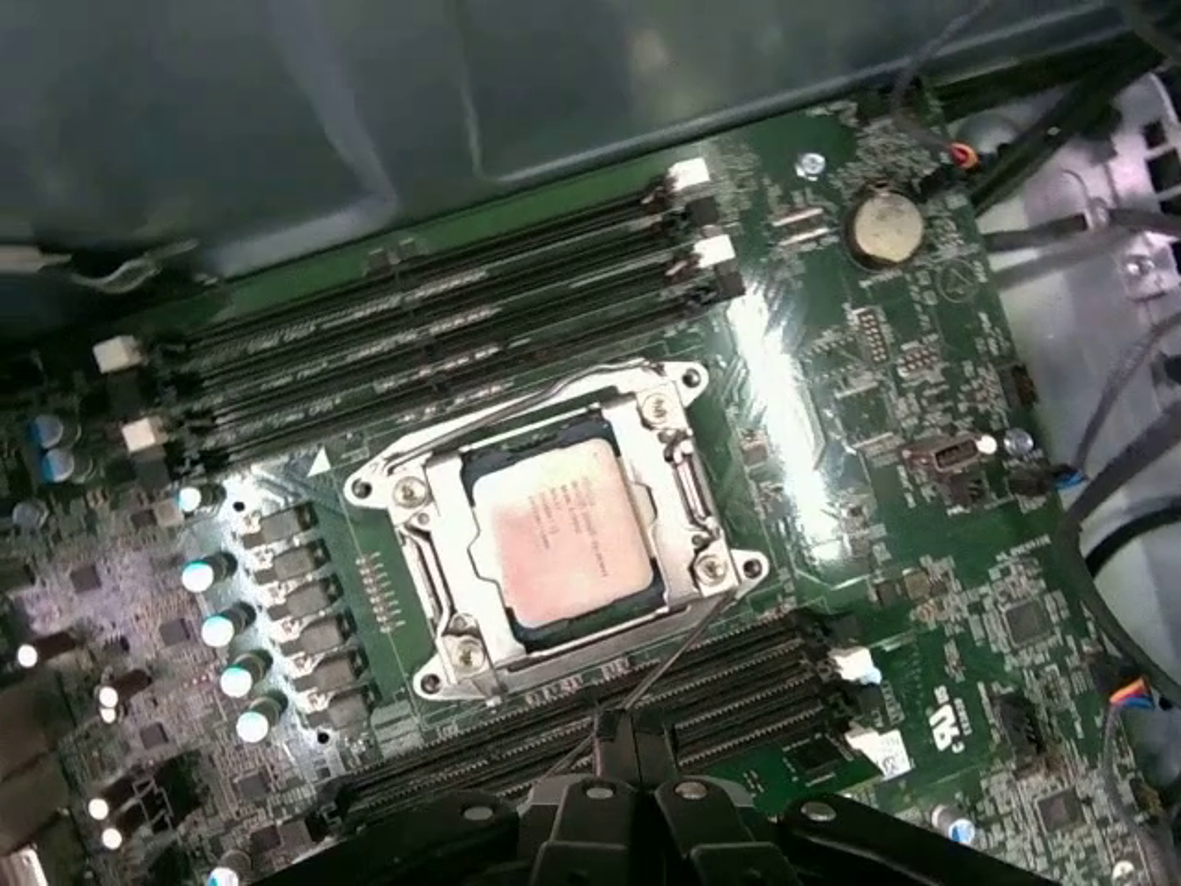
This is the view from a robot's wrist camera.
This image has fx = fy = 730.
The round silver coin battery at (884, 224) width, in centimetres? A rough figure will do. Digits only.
2

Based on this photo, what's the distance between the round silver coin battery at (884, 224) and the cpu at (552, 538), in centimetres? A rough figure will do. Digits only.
13

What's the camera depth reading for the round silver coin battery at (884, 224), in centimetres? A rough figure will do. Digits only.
20

